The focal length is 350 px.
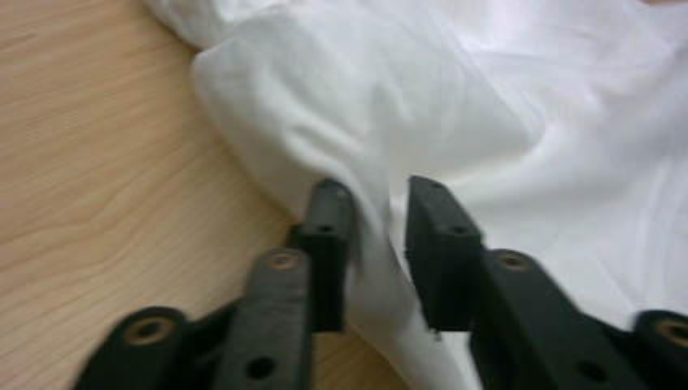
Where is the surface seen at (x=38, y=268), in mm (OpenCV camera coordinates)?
(-136, 33, 155)

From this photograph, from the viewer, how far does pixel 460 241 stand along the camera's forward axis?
7.6cm

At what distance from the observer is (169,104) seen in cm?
21.5

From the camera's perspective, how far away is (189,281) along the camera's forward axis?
159 mm

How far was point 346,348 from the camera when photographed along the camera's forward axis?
0.489 ft

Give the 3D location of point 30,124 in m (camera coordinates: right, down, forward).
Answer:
(-0.177, -0.040, 0.197)

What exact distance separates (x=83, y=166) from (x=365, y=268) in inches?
6.68

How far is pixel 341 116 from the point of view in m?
0.132

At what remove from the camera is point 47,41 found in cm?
23.6

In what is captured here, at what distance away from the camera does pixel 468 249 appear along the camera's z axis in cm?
7.7

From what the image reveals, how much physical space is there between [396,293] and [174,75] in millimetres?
209

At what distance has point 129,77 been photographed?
0.225 m

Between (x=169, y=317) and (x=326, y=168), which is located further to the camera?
(x=326, y=168)

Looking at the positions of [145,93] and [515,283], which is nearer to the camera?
[515,283]

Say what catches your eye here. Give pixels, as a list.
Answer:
- white cloth (487, 104)

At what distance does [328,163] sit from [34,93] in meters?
0.208

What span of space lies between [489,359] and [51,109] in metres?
0.254

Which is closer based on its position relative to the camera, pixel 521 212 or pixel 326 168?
pixel 326 168
